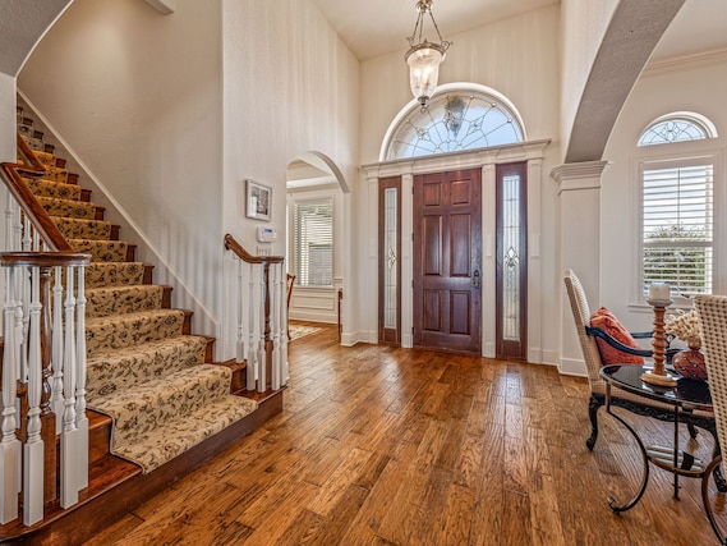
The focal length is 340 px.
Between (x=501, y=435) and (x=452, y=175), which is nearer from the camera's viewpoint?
(x=501, y=435)

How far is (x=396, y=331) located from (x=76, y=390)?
3.80 meters

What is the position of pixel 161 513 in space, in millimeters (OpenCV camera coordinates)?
(-947, 1124, 1557)

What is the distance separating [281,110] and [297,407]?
2754 millimetres

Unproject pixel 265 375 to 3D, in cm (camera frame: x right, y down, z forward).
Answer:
(-76, 79, 259)

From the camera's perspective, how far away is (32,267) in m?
1.32

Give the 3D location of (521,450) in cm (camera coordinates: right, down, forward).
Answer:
(97, 110, 217)

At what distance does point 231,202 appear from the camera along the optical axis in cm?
274

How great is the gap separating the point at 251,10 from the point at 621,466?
4.27 m

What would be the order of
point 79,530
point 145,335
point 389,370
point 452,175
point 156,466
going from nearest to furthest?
point 79,530 → point 156,466 → point 145,335 → point 389,370 → point 452,175

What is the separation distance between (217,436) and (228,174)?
1906 mm

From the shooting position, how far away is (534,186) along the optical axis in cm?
409

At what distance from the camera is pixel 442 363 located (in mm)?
4014

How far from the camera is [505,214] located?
168 inches

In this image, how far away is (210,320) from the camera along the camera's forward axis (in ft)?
9.01

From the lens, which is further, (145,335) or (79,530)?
(145,335)

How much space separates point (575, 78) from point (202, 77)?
118 inches

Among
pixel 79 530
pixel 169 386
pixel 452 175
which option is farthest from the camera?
pixel 452 175

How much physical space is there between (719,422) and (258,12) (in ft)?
13.0

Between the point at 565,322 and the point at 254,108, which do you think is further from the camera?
the point at 565,322

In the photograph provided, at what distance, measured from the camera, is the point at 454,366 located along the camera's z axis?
3.93m

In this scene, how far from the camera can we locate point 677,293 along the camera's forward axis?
168 inches

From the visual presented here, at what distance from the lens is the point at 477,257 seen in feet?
14.3
